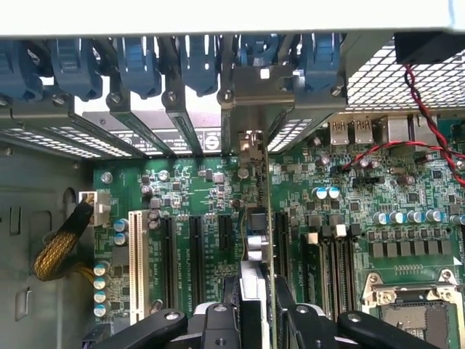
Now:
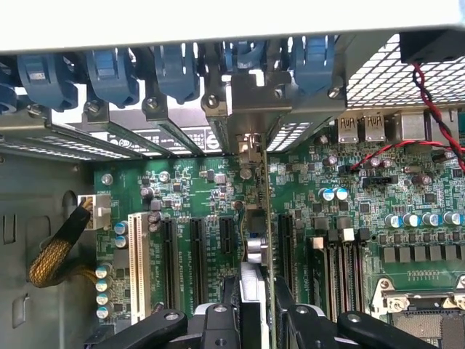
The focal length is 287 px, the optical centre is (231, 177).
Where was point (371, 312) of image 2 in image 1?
[362, 305]
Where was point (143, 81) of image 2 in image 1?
[163, 76]
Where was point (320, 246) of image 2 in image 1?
[315, 241]
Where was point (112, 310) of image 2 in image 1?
[109, 309]
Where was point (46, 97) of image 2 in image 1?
[76, 85]
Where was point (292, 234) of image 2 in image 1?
[287, 231]
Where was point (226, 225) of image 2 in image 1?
[225, 222]
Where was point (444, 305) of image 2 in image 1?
[428, 297]
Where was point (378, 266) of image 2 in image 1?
[368, 261]
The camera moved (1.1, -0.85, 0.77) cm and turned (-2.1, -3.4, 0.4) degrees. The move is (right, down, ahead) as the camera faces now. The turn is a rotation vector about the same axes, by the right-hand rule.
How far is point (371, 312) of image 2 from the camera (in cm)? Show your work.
In image 1: (362, 305)
Lens distortion: small
Corrected for the turn = (362, 305) rotated by (2.1, 3.4, -0.4) degrees = (382, 295)
Disparity in y = 295 - 312 = -17 px
Pixels from centre = 295 - 177 = 118 px
Depth = (focal length * move down - pixels from centre * move ahead) / disparity = (287 * (-0.85) - 118 * 0.77) / (-17) = (-243.95 - 90.86) / (-17) = -334.81 / (-17) = 19.7 cm
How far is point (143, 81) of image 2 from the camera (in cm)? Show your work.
In image 1: (163, 76)
Lens distortion: small
Corrected for the turn = (163, 76) rotated by (2.1, 3.4, -0.4) degrees = (179, 66)
Disparity in x = 179 - 143 = 36 px
Pixels from centre = 179 - 231 = -52 px
Depth = (focal length * move right - pixels from centre * move ahead) / disparity = (287 * 1.1 - (-52) * 0.77) / 36 = (315.7 - (-40.04)) / 36 = 355.74 / 36 = 9.9 cm
